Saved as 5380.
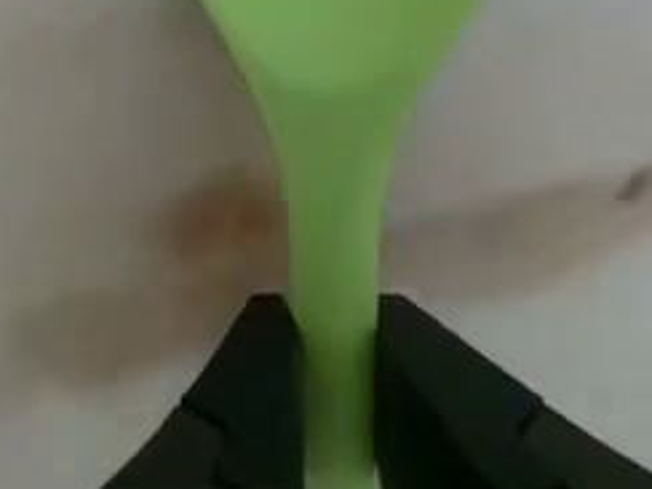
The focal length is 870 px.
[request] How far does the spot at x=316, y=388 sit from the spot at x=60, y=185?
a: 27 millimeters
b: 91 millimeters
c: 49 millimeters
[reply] c: 49 millimeters
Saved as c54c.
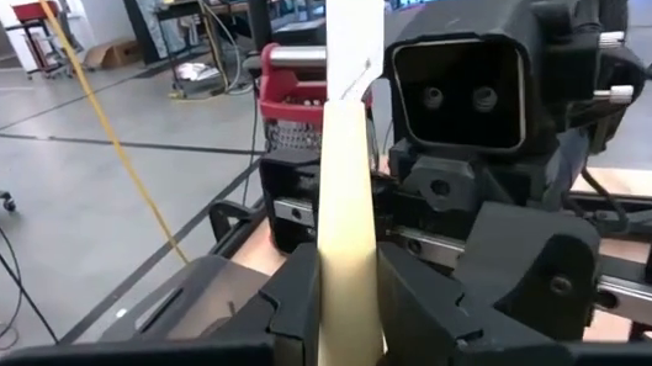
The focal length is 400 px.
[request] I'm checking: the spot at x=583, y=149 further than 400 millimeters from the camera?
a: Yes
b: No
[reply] b: No
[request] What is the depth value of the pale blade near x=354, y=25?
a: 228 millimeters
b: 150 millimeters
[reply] b: 150 millimeters
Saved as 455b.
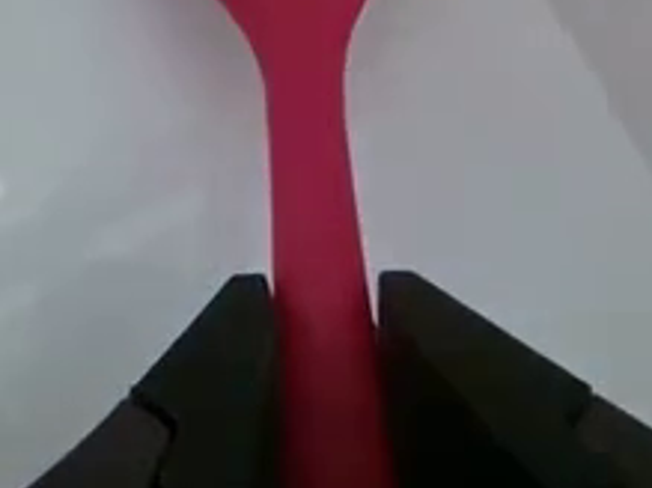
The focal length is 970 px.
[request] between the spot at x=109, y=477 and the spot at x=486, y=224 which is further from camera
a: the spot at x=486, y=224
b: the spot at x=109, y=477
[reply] a: the spot at x=486, y=224
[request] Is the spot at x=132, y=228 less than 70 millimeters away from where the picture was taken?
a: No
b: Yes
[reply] a: No
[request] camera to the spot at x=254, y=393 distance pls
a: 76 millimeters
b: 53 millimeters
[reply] a: 76 millimeters
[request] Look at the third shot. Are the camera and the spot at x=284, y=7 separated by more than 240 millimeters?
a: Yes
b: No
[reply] b: No
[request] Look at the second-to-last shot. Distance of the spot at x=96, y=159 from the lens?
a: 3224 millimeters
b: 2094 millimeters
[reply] a: 3224 millimeters
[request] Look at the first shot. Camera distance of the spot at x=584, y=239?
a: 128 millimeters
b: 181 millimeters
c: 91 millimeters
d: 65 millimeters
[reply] a: 128 millimeters
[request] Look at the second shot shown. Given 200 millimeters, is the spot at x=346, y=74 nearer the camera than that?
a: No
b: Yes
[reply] b: Yes
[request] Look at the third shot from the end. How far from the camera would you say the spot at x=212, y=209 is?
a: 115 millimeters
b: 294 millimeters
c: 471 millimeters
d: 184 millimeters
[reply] a: 115 millimeters
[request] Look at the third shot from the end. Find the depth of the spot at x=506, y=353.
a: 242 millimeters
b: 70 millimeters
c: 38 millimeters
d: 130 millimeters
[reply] d: 130 millimeters
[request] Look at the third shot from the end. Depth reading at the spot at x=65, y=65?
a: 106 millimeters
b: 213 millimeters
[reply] a: 106 millimeters
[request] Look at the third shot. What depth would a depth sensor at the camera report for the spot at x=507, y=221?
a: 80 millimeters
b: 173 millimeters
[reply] b: 173 millimeters
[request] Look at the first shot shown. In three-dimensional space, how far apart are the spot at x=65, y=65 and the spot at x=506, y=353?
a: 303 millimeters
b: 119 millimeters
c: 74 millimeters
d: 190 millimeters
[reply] c: 74 millimeters
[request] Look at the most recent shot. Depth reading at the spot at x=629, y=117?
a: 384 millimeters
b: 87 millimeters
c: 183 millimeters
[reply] c: 183 millimeters
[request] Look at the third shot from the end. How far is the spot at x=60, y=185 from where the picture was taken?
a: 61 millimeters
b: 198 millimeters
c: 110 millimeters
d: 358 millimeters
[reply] c: 110 millimeters
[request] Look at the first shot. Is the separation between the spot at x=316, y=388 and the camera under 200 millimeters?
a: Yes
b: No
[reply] a: Yes
